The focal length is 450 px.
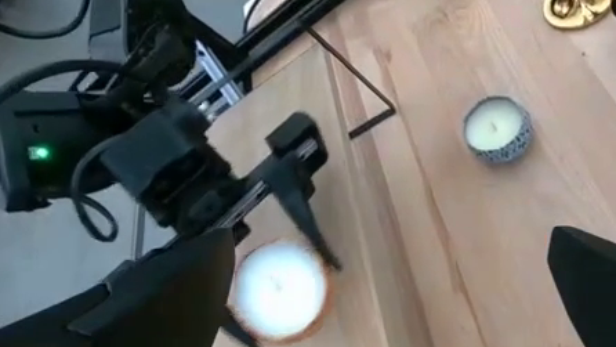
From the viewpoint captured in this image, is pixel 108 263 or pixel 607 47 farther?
pixel 108 263

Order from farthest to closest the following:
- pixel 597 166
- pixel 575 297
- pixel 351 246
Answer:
1. pixel 597 166
2. pixel 351 246
3. pixel 575 297

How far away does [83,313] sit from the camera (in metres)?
0.067

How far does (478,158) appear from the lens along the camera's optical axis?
0.441m

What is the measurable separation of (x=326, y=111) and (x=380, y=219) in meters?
0.161

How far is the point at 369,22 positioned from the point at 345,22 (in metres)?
0.048

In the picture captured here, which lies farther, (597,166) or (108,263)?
(108,263)

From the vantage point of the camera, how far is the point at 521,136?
38.8 centimetres

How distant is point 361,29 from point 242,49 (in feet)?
0.742

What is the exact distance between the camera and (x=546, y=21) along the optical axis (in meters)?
0.441

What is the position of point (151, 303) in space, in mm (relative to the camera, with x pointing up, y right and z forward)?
(-21, -25, 74)

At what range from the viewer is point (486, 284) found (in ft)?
1.293

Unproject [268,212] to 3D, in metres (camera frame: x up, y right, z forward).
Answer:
(-0.033, -0.033, 0.395)

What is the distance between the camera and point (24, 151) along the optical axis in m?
0.281

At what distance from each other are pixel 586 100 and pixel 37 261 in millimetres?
3293

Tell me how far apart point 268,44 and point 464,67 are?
0.359 meters

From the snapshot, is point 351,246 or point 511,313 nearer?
point 351,246

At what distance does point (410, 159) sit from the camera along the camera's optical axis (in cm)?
49.6

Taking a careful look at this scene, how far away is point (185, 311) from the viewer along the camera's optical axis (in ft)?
0.279

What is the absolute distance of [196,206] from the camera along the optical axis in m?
0.295

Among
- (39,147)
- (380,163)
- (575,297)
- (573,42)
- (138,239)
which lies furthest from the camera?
(138,239)

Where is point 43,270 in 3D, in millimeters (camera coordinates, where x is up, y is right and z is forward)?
(-589, -1605, 2872)

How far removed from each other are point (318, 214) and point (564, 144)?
0.771 ft
